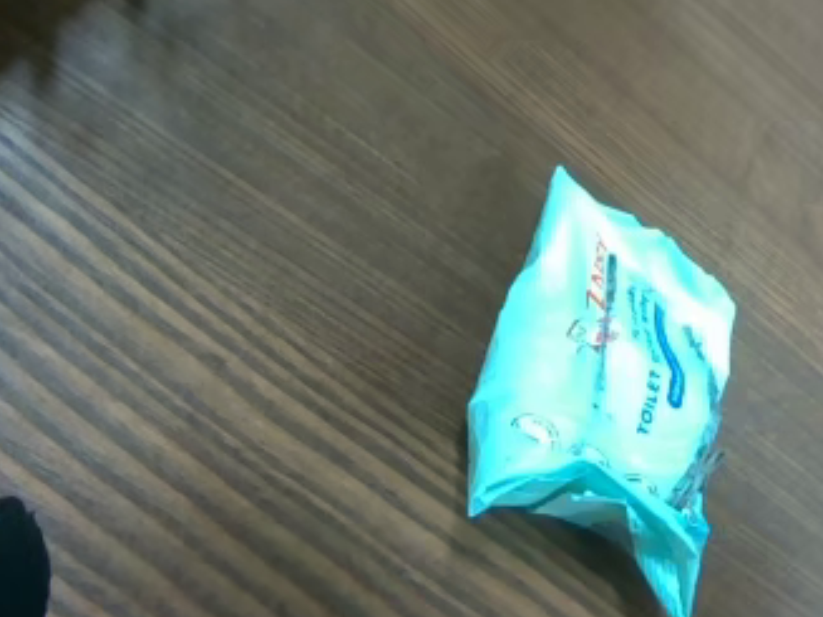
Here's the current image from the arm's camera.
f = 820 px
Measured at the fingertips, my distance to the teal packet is 0.118 m.
